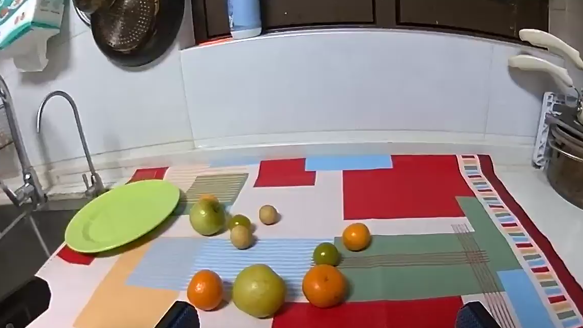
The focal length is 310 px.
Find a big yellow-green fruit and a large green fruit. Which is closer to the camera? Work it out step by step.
Big yellow-green fruit: at (259, 290), depth ≈ 26.8 cm
Large green fruit: at (208, 216), depth ≈ 38.7 cm
Comparison: 26.8 < 38.7
Closer to the camera: big yellow-green fruit
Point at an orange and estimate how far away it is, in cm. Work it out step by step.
Pixel: (323, 283)
Opposite edges: (302, 285), (347, 285)
Apparent size = 347 − 302 = 45 px
True size ≈ 4.2 cm
Depth = focal length × true size ÷ apparent size = 310 × 4.2 ÷ 45 = 28.9 cm
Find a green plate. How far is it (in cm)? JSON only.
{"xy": [123, 214], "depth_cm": 45.6}
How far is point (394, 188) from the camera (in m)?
0.496
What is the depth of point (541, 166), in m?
0.552
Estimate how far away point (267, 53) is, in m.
0.502
